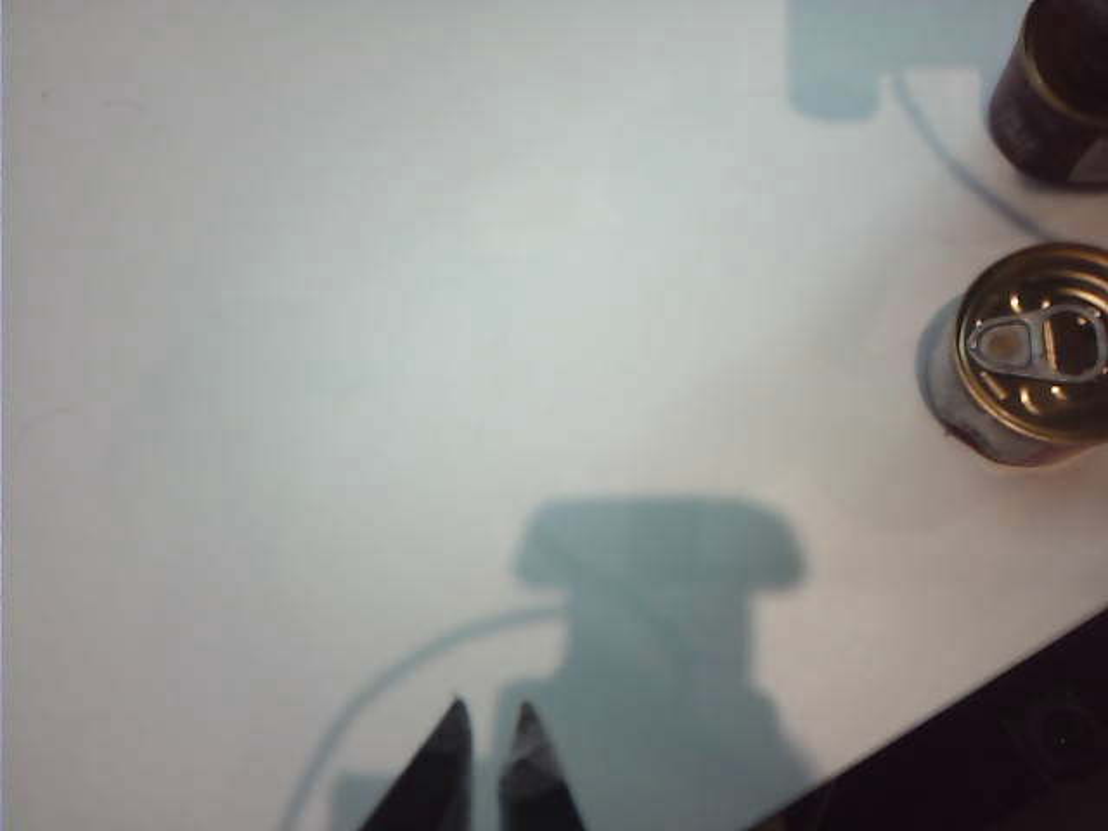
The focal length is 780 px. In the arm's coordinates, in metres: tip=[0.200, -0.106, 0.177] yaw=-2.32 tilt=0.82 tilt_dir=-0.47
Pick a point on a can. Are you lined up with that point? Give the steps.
Can: pixel (1013, 367)
Spot straight below the gripper: (679, 681)
Offset right in the image ≈ 0.092 m
Offset up in the image ≈ 0.082 m
Image right, in the arm's axes = (cos(yaw), sin(yaw)) = (cos(-2.32), sin(-2.32)) = (-0.681, -0.732)
Image up, in the arm's axes = (-sin(yaw), cos(yaw)) = (0.732, -0.681)
Move = offset right × image right + offset up × image up = 0.092 × (-0.681, -0.732) + 0.082 × (0.732, -0.681) = (-0.003, -0.123) m
New position = tip + move = (0.200, -0.106) + (-0.003, -0.123) = (0.197, -0.229) m
Distance to move = √((-0.003)² + (-0.123)²) = 0.123 m
Lined up (within 0.02 m)? 0.123 ≥ 0.02, so no
